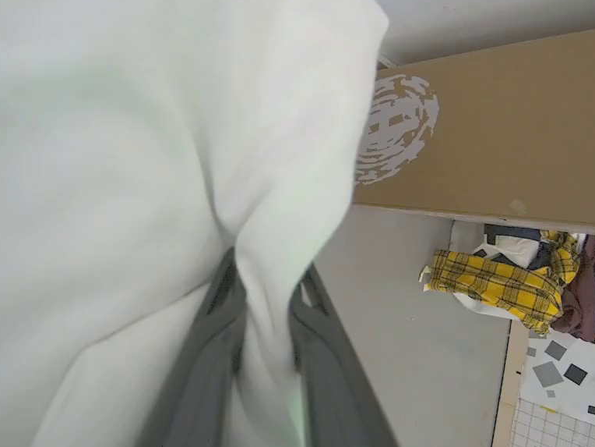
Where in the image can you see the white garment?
(26, 185)

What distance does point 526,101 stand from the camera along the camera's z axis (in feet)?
1.65

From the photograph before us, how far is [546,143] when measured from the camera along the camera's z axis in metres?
0.49

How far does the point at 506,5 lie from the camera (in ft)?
1.69

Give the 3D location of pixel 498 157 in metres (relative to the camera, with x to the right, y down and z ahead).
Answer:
(0.263, -0.088, 0.525)

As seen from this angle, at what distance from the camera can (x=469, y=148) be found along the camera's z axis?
54.9 cm

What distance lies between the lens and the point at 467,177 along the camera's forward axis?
54.9 cm

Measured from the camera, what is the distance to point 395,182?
2.036ft

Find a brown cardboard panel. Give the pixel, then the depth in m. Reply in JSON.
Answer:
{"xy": [548, 138], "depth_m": 0.488}

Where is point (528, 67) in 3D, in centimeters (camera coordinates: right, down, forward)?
(29.2, -19.8, 49.7)

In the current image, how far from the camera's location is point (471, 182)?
0.54m

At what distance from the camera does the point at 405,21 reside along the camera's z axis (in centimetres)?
58.3
